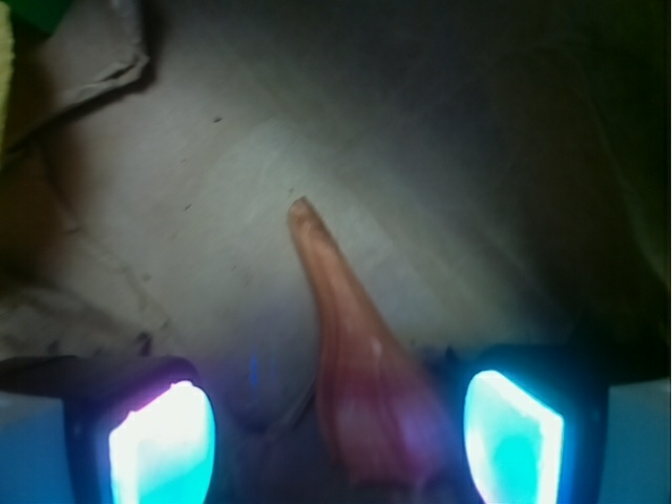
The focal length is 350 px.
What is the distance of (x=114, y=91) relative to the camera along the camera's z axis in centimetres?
9.0

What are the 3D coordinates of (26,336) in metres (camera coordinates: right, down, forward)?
(-0.074, 0.020, 0.082)

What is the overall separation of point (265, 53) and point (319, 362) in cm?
8.5

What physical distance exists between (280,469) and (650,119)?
150mm

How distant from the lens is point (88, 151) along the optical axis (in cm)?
9.0

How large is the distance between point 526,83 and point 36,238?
144 millimetres

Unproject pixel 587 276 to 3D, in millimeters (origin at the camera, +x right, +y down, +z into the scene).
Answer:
(76, 5, 93)

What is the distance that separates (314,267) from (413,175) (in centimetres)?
3.7

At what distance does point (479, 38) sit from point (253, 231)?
0.085 metres

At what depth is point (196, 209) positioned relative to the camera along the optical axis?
0.093 metres

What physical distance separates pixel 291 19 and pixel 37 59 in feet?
0.238

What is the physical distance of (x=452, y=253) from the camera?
0.094 metres

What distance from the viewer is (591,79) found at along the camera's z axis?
0.311ft

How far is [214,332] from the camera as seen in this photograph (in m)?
0.093

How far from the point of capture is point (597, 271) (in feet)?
0.304

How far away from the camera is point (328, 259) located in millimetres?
93

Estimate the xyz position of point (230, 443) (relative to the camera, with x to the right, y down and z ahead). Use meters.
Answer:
(-0.024, 0.051, 0.093)

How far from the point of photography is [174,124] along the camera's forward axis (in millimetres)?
92
